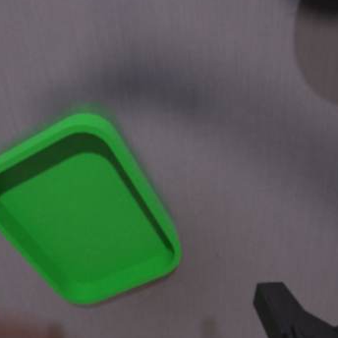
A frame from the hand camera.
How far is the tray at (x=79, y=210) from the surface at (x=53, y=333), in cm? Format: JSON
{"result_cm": 13.8}
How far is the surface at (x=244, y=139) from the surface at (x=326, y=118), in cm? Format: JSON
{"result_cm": 4.9}
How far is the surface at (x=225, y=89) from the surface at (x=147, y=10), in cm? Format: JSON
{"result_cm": 6.3}
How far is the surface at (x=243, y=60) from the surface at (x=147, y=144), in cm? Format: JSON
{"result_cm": 7.3}
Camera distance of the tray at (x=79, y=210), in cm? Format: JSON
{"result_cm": 22.7}
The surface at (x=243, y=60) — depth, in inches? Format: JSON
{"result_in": 7.8}
